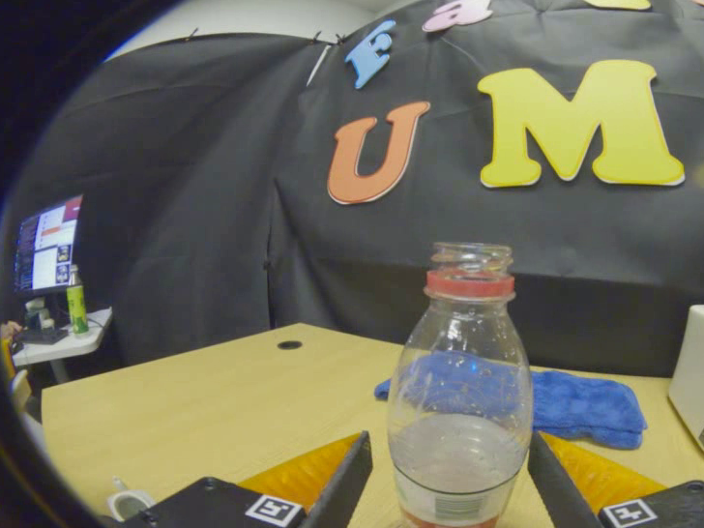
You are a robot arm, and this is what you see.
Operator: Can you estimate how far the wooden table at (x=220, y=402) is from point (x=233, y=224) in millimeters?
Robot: 855
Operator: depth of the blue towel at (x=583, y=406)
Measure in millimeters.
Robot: 256
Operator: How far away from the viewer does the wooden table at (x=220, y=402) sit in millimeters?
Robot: 409
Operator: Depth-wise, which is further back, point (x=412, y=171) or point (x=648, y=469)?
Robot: point (x=412, y=171)
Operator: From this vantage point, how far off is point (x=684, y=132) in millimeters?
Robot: 229
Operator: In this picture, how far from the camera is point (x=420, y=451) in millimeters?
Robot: 96
